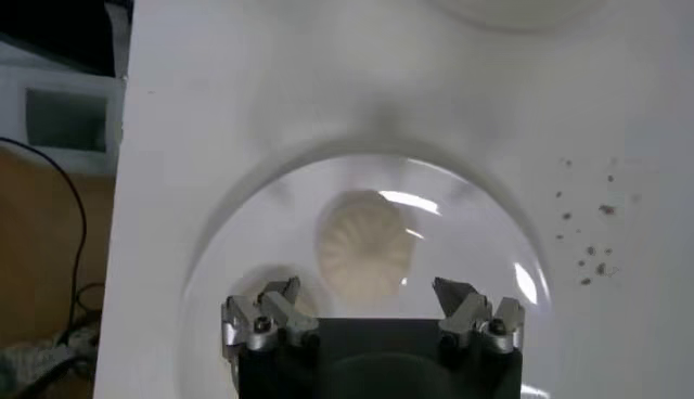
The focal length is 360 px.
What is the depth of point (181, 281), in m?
0.302
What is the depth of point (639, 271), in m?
0.331
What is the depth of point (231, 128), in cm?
30.4
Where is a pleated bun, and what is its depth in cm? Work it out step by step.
Location: (365, 244)
Edge pixels: (329, 284), (401, 208)
Apparent size = sqrt((401 - 329)^2 + (284 - 208)^2) = 105 px
Actual size ≈ 9.1 cm
Depth = focal length * actual size / apparent size = 360 * 9.1 / 105 = 31.2 cm
